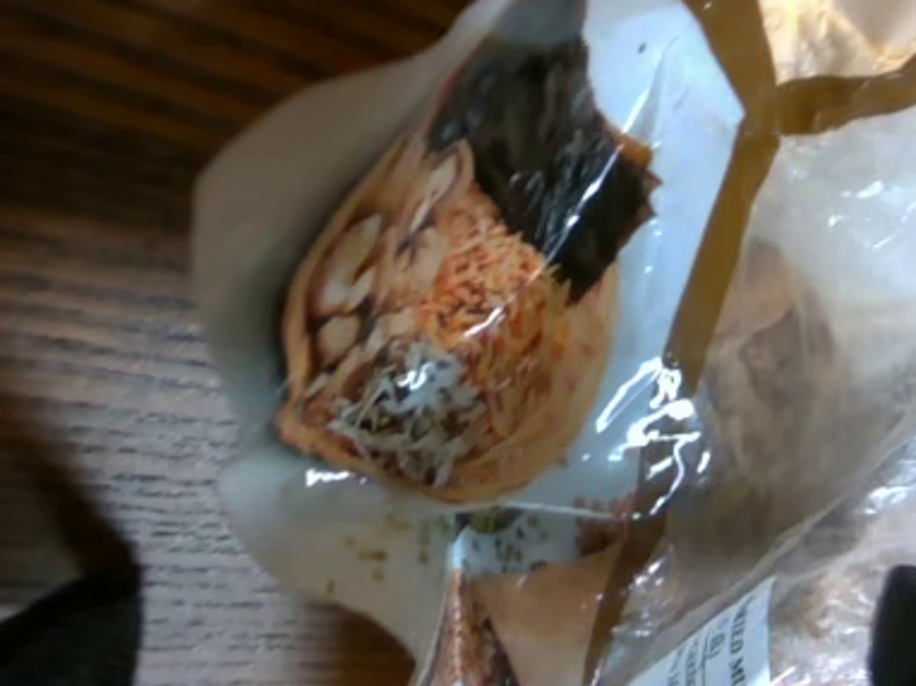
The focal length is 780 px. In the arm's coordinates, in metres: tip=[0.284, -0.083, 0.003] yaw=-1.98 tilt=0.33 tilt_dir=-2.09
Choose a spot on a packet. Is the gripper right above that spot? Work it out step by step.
Packet: pixel (533, 356)
Spot straight below the gripper: (449, 527)
Offset right in the picture ≈ 0.000 m
Offset up in the picture ≈ 0.043 m
Picture right, in the arm's axes = (cos(yaw), sin(yaw)) = (cos(-1.98), sin(-1.98)) = (-0.398, -0.917)
Picture up, in the arm's axes = (-sin(yaw), cos(yaw)) = (0.917, -0.398)
Move = offset right × picture right + offset up × picture up = 0.000 × (-0.398, -0.917) + 0.043 × (0.917, -0.398) = (0.039, -0.017) m
New position = tip + move = (0.284, -0.083) + (0.039, -0.017) = (0.323, -0.100) m
Length of the move = √(0.039² + (-0.017)²) = 0.043 m
Lined up (within 0.02 m)? 0.043 ≥ 0.02, so no
